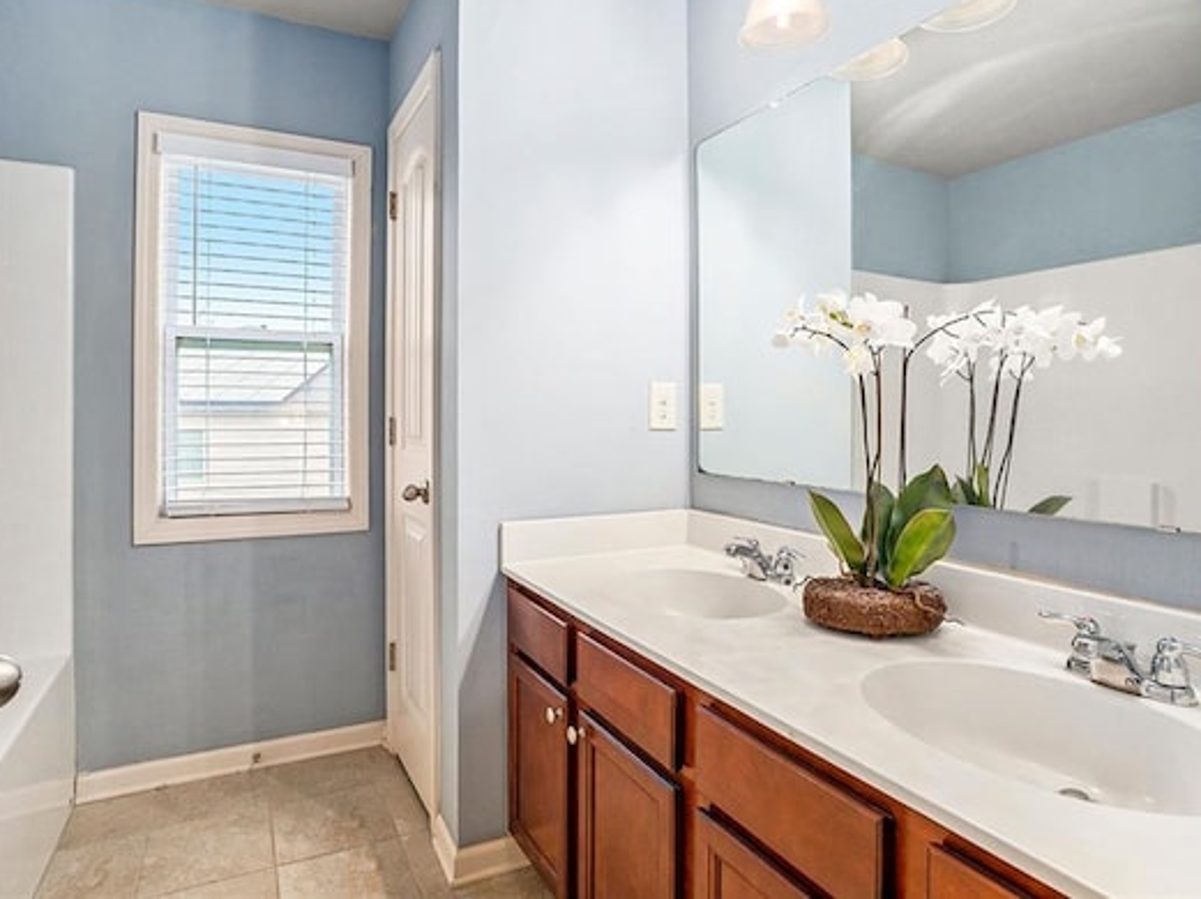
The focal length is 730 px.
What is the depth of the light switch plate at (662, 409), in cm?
206.2
